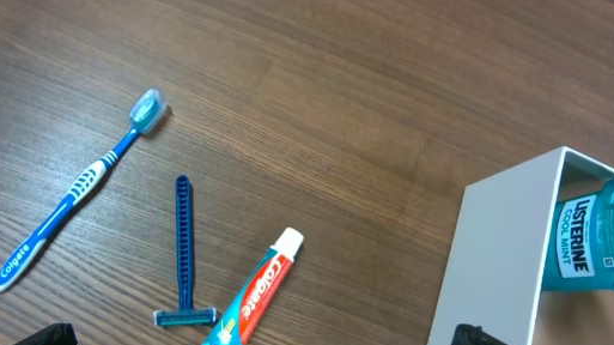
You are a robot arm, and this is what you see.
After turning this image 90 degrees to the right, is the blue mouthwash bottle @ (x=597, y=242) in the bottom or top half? Bottom.
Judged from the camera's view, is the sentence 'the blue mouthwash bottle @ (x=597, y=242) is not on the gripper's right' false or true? False.
